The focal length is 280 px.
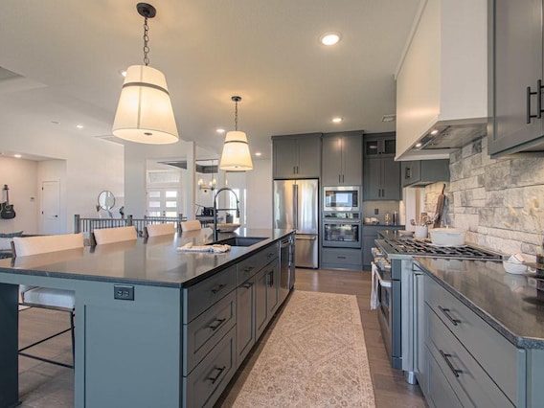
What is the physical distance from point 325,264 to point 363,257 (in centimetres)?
75

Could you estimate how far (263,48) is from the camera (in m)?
2.58

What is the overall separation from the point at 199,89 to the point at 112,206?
6.66 meters

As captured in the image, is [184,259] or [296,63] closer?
[184,259]

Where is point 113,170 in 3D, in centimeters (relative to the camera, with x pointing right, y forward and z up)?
(-491, 872, 102)

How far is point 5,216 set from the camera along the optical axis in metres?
6.52

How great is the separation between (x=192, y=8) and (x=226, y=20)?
26 centimetres

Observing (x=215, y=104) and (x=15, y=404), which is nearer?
(x=15, y=404)

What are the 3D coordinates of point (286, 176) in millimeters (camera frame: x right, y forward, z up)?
(303, 5673, 554)

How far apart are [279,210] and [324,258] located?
1.30 meters

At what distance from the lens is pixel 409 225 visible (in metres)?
4.78

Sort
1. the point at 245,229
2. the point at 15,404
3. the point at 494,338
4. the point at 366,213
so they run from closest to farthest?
the point at 494,338 → the point at 15,404 → the point at 245,229 → the point at 366,213

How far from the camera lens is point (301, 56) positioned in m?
2.72

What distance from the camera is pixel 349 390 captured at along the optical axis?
187 cm

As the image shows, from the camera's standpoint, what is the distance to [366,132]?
18.1 feet

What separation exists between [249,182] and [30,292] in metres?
7.03

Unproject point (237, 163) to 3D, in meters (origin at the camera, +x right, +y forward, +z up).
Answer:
(-0.41, 3.32, 0.48)

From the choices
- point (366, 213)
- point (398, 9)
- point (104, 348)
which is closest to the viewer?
point (104, 348)

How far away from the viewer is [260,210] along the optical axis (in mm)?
8606

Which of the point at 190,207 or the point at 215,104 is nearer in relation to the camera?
the point at 215,104

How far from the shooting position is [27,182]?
739 cm

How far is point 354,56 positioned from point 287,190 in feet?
10.4

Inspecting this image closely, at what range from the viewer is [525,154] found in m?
1.47
